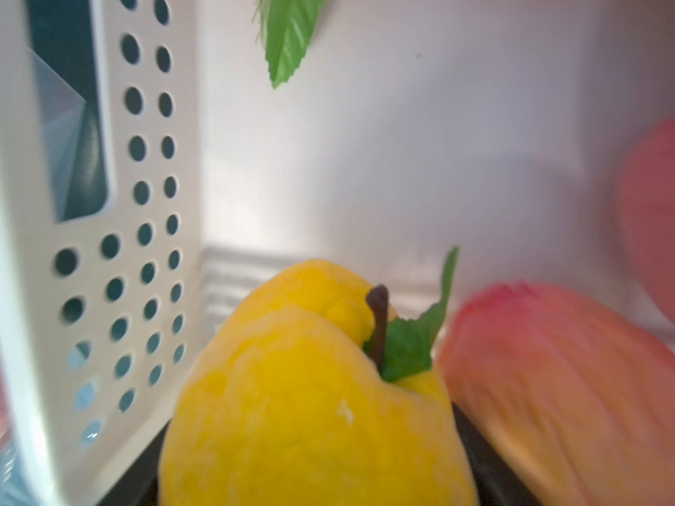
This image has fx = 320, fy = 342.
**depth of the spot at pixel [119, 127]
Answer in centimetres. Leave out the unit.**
10

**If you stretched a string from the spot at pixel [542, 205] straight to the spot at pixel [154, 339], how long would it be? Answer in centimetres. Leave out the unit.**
16

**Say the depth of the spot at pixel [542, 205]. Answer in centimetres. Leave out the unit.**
12

